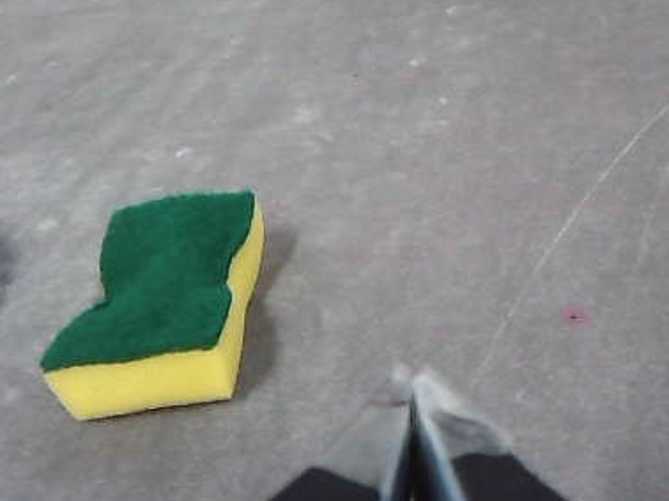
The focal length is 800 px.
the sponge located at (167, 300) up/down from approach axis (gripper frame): 6 cm down
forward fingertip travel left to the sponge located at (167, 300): 16 cm
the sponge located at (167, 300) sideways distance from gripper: 9 cm to the left
